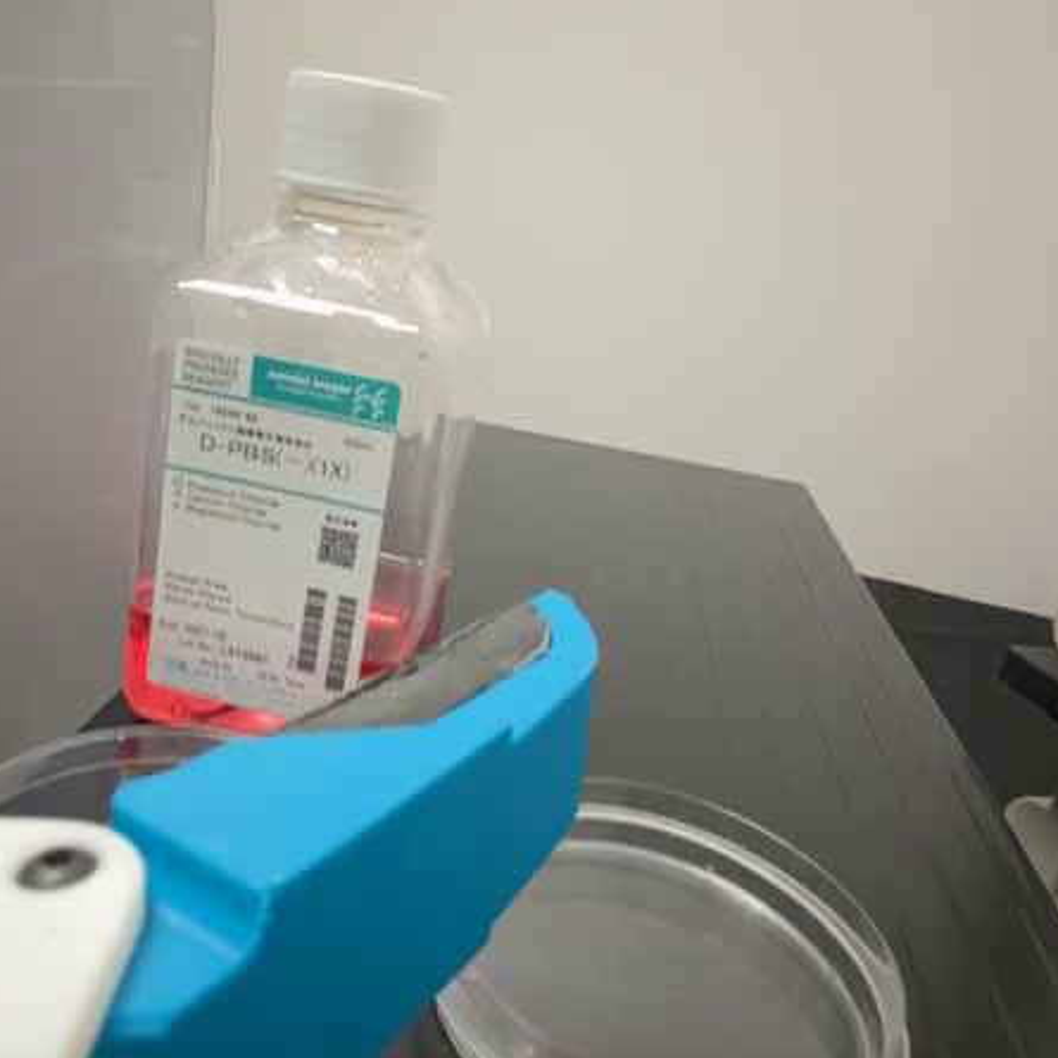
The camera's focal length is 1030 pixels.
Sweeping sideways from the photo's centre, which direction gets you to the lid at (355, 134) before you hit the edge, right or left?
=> left
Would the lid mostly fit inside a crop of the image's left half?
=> yes
